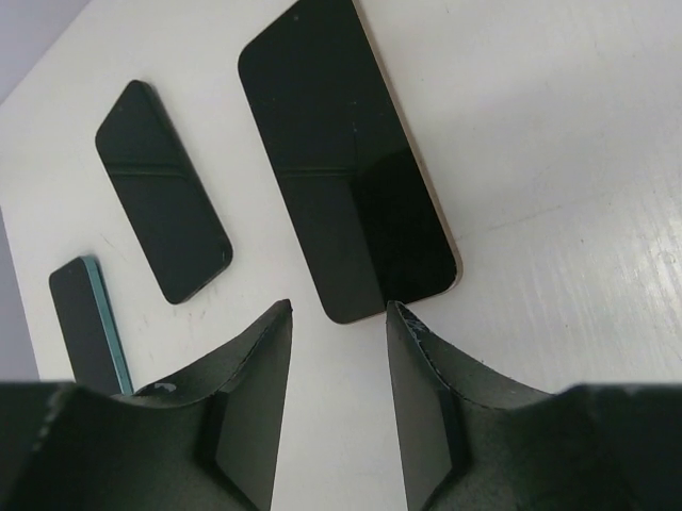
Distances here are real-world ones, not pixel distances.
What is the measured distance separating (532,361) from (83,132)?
1.189 ft

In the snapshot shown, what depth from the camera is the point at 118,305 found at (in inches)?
12.95

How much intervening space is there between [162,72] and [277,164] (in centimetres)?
12.3

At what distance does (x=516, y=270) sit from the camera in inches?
6.83

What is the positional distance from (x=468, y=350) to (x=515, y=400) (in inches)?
4.98

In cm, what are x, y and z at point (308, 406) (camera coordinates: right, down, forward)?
(-2.0, 8.2, 23.7)

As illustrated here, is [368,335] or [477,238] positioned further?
[368,335]

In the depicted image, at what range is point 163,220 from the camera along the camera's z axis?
28.1 cm

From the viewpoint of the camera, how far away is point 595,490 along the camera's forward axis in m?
0.033

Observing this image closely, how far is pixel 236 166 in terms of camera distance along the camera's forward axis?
251mm

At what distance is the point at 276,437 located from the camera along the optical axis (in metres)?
0.120

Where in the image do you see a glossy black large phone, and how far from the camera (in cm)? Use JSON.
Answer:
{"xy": [346, 160], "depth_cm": 20.6}

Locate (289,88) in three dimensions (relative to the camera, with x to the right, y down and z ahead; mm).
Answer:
(-29, -92, 221)

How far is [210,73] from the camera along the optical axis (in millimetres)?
256

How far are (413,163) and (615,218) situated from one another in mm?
82

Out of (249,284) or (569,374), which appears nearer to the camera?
(569,374)

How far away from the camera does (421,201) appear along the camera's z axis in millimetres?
188

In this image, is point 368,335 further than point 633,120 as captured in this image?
Yes

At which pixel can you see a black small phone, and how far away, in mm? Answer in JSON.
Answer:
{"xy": [85, 330], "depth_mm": 340}
